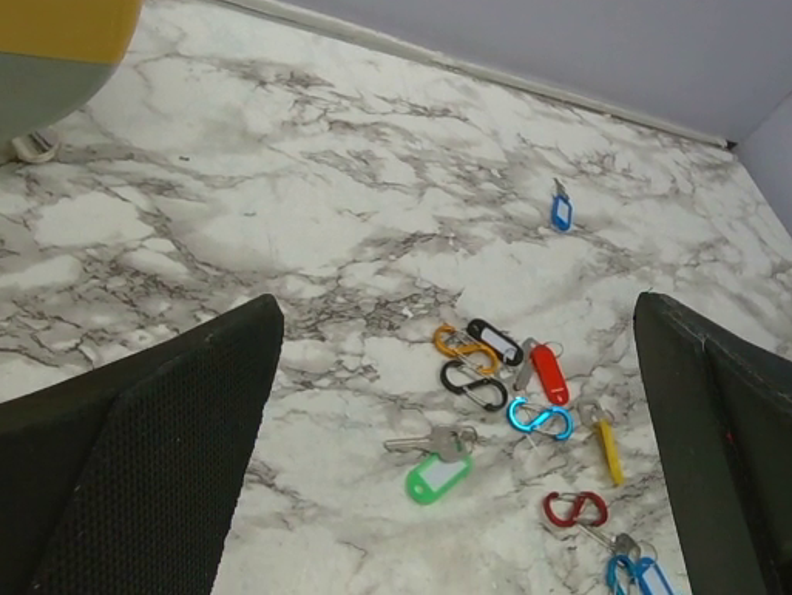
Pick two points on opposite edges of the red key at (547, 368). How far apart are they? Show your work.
Real span ~ 4.7 cm
Opposite edges: (537, 345), (562, 403)
Span in the image = sqrt((562 - 537)**2 + (403 - 345)**2) = 63 px
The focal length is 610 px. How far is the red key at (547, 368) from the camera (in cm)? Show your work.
Depth = focal length * real span / span in the image = 610 * 4.7 / 63 = 45.5 cm
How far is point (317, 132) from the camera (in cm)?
49.4
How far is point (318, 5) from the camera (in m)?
0.603
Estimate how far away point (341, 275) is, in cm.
41.9
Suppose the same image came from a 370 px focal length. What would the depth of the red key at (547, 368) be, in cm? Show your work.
Depth = focal length * real span / span in the image = 370 * 4.7 / 63 = 27.6 cm
